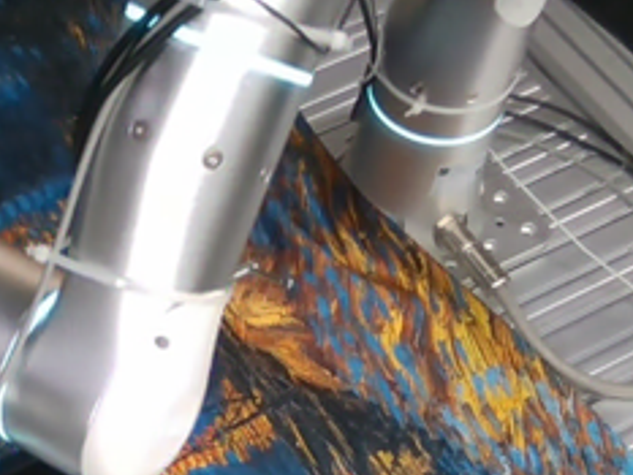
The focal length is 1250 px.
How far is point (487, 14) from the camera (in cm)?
98.3
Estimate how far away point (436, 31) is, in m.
1.01
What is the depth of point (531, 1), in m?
0.98
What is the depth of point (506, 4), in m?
0.97
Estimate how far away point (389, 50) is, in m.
1.07
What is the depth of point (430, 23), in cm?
101.4
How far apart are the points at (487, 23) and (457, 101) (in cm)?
8.6
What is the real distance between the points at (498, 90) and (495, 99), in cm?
1.0
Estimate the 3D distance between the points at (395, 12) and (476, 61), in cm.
8.4
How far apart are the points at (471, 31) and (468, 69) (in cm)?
3.9
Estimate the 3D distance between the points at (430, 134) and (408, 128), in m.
0.02
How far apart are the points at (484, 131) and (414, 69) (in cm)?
10.4
